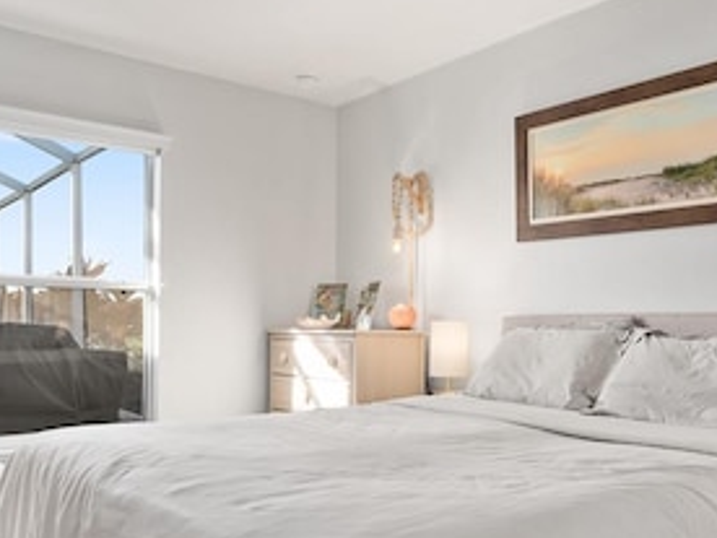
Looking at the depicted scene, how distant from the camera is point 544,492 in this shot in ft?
4.57

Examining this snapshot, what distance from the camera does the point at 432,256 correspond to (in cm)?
426

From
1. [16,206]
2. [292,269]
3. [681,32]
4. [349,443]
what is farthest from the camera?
[292,269]

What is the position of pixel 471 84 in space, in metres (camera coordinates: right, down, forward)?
(0.64, -0.99, 4.14)

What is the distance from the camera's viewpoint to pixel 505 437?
7.08 ft

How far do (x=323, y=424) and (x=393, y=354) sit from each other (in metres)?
1.65

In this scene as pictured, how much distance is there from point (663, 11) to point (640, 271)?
3.63 ft

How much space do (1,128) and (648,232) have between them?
3202mm

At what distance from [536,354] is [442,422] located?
788mm

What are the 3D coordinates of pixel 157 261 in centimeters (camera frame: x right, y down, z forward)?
(-113, -2, 440)

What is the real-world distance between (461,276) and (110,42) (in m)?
2.24

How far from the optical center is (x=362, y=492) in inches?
55.4

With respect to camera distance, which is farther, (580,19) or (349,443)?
(580,19)

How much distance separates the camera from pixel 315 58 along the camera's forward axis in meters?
4.32

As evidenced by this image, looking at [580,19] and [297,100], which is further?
[297,100]

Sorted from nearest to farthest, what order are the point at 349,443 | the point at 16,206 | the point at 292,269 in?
the point at 349,443
the point at 16,206
the point at 292,269

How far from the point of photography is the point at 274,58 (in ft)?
14.3

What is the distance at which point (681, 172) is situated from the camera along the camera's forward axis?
3.01m

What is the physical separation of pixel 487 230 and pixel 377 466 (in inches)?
95.6

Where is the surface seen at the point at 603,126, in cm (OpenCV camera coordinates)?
(113, -64, 334)

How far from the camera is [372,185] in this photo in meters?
4.81

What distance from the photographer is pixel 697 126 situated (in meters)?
2.97

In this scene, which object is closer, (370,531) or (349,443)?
(370,531)
